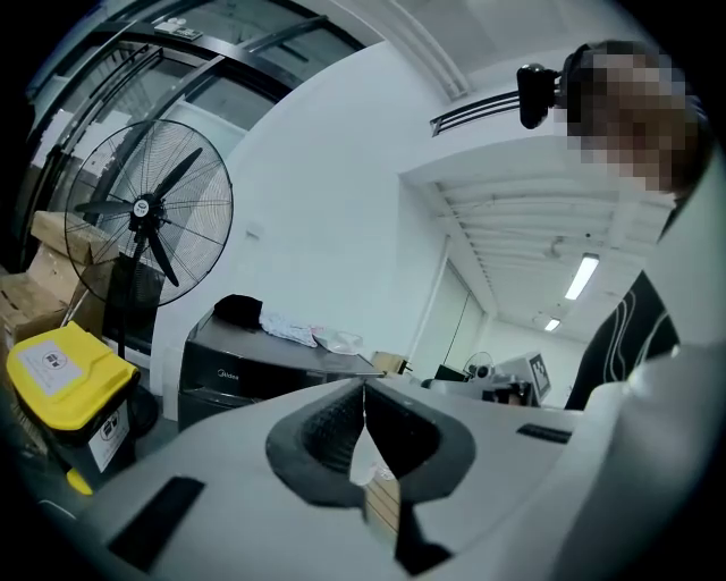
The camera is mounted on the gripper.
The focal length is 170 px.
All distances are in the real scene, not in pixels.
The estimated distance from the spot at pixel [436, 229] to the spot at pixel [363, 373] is 2.14 meters.
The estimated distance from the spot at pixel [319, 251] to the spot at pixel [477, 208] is 1.95 meters.
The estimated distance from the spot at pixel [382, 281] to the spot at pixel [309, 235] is 0.79 meters.
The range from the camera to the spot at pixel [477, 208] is 1.75 meters.
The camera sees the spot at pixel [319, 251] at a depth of 1.19 meters.
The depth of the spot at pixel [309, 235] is 1.13 meters.
